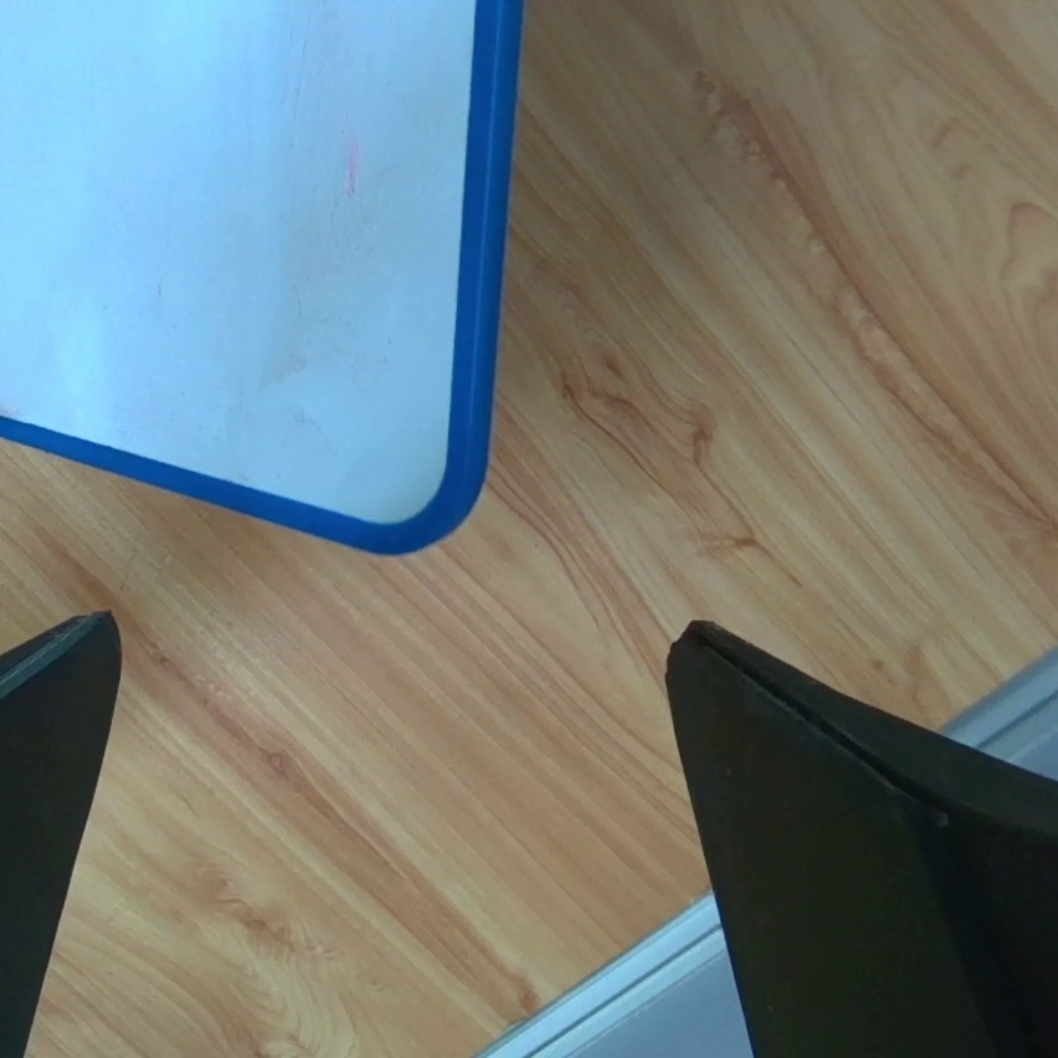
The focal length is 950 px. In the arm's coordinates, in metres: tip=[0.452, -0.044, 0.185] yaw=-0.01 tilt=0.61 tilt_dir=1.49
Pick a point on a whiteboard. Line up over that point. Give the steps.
Whiteboard: pixel (169, 222)
Where the gripper would land: (369, 443)
Offset right in the picture ~ -0.041 m
Offset up in the picture ~ 0.065 m
Picture right, in the arm's axes = (cos(yaw), sin(yaw)) = (cos(-0.01), sin(-0.01)) = (1.000, -0.010)
Picture up, in the arm's axes = (-sin(yaw), cos(yaw)) = (0.010, 1.000)
Move = offset right * picture right + offset up * picture up = -0.041 * (1.000, -0.010) + 0.065 * (0.010, 1.000) = (-0.040, 0.065) m
Goal = tip + move = (0.452, -0.044) + (-0.040, 0.065) = (0.412, 0.021) m
Distance to move = sqrt((-0.040)**2 + 0.065**2) = 0.076 m
Lined up to begin with (within 0.02 m)? 0.076 >= 0.02, so no
